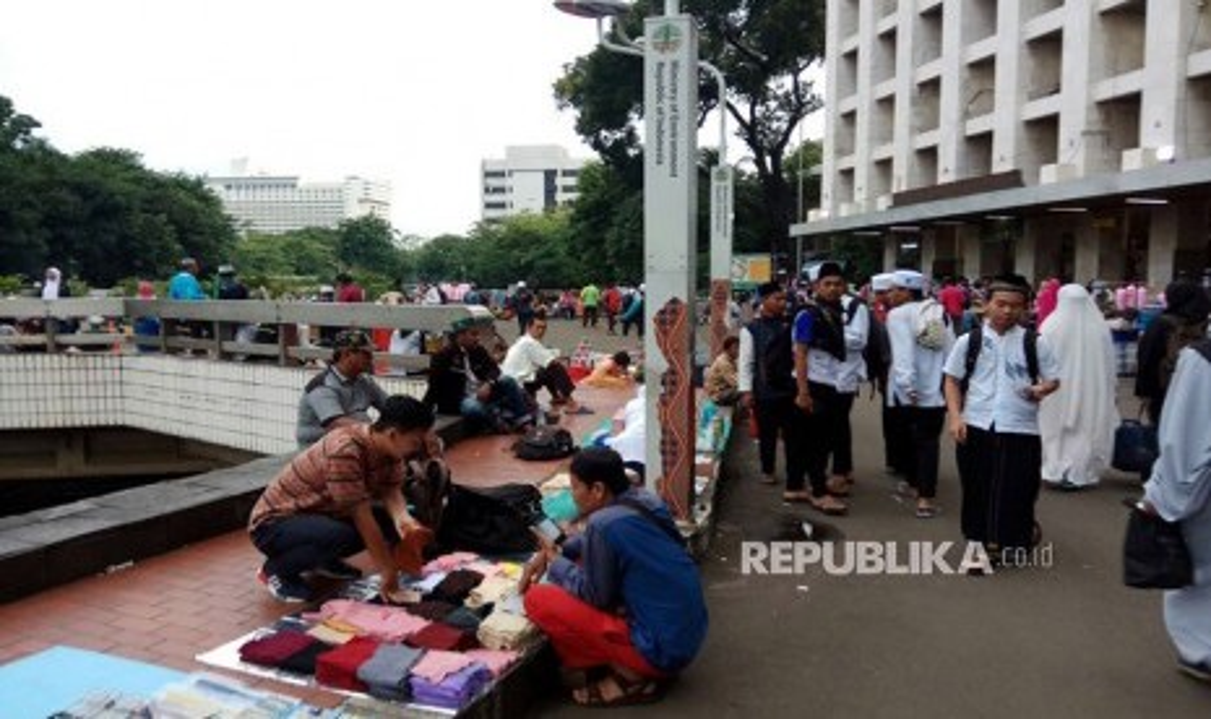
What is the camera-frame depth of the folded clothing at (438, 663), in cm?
397.2
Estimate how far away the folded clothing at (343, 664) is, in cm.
406.2
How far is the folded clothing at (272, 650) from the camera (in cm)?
427.0
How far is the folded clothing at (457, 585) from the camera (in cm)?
497.1
